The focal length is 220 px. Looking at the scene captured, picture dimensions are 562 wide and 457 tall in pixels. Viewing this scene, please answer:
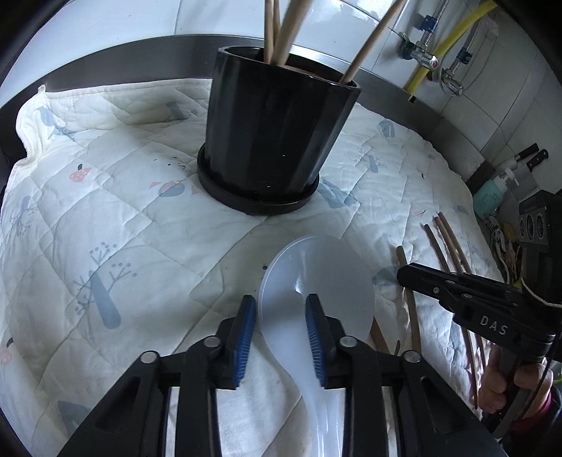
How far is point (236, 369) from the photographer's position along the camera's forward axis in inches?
2.60

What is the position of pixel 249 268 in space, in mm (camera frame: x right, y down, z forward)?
(-21, 16, 140)

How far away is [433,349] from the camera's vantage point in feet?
0.46

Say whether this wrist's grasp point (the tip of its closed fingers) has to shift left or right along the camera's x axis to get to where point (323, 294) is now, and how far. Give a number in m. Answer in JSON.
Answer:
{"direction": "right", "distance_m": 0.028}

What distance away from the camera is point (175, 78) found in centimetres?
18.3

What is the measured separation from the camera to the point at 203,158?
0.17m

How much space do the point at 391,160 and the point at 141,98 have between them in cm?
37.5

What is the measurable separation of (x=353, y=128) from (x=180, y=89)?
0.887ft

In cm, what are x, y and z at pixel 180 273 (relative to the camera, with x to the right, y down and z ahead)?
(-6.4, 1.8, 12.5)

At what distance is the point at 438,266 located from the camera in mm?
198

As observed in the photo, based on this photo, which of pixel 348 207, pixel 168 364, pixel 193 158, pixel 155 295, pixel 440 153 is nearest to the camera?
pixel 168 364

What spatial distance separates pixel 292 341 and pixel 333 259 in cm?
6.2

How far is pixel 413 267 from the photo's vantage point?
156 millimetres

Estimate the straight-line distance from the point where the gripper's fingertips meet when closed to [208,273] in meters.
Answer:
0.05

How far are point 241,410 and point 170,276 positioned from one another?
91mm

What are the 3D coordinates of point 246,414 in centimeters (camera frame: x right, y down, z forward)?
(-1.9, 9.3, 9.1)

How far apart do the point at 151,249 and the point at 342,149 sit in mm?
260

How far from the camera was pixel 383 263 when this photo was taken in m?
0.18

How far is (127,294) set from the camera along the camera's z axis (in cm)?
10.6

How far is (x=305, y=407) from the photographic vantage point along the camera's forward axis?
0.330 ft

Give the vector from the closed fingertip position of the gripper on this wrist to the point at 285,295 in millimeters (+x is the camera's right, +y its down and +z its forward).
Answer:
(2, -3, 2)

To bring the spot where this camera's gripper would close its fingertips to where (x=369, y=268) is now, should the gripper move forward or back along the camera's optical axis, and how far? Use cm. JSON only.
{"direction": "forward", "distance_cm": 3.9}

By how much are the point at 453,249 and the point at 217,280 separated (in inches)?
11.20

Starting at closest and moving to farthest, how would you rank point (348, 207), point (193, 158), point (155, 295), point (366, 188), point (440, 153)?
point (155, 295) < point (193, 158) < point (348, 207) < point (366, 188) < point (440, 153)

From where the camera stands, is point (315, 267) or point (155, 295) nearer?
point (155, 295)
